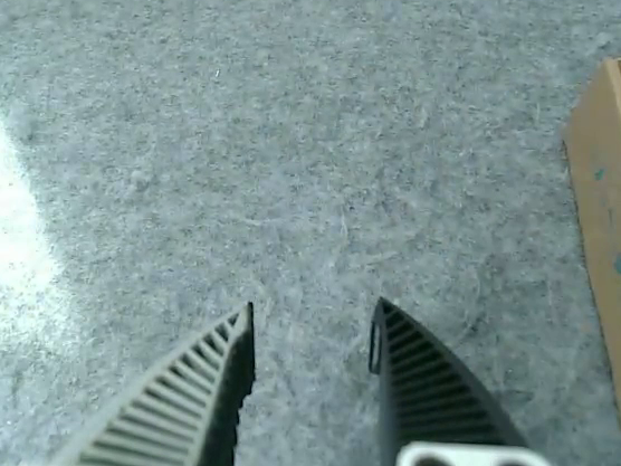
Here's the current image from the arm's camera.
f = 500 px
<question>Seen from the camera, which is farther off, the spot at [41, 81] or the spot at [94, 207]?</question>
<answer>My answer is the spot at [41, 81].</answer>
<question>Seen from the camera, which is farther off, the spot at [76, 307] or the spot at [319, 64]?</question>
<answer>My answer is the spot at [319, 64].</answer>
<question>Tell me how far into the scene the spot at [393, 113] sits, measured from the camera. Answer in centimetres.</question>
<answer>Approximately 24.6 centimetres.</answer>
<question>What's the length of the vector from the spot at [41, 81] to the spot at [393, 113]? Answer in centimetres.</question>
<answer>Somewhere around 18.9 centimetres.</answer>
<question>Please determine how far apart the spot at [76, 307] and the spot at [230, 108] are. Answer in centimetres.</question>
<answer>I'd say 11.8 centimetres.</answer>
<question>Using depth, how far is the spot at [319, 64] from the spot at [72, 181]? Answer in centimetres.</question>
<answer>Somewhere around 13.6 centimetres.</answer>
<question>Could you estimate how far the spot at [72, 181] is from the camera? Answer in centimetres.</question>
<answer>Somewhere near 24.1 centimetres.</answer>
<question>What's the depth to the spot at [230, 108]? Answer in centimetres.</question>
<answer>Close to 25.4 centimetres.</answer>
